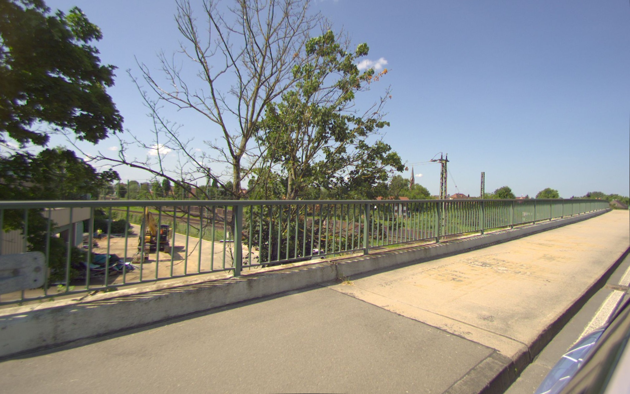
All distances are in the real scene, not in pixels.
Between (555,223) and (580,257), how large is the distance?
7.51 meters

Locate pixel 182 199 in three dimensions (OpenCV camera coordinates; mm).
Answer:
(-1388, 70, 3539)

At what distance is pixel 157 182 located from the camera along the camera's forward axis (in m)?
8.47

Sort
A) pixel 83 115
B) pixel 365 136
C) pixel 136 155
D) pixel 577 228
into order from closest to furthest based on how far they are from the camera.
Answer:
pixel 83 115 → pixel 136 155 → pixel 365 136 → pixel 577 228

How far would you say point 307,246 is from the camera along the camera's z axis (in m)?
10.3

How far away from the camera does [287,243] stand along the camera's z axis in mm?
8386

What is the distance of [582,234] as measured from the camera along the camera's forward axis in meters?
10.5

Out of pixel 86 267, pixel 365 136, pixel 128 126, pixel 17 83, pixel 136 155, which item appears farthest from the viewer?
pixel 86 267

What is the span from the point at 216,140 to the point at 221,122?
1.29m

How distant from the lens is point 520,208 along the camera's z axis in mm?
10884

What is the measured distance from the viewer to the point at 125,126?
6.76m

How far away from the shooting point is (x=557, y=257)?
697 centimetres

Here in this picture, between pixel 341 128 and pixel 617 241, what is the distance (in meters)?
8.58

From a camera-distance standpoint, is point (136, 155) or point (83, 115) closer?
point (83, 115)

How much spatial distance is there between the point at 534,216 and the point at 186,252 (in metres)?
40.1

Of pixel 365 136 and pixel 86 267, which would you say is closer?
pixel 365 136

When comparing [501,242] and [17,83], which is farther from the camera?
[501,242]

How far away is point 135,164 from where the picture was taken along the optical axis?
25.8ft

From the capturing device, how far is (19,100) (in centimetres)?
599

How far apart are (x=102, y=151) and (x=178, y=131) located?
241cm

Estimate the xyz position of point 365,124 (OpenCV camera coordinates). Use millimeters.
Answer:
(1681, -2021, 9986)

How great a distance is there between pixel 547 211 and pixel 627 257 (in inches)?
231

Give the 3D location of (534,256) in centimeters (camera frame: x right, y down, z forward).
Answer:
(479, 130, 699)
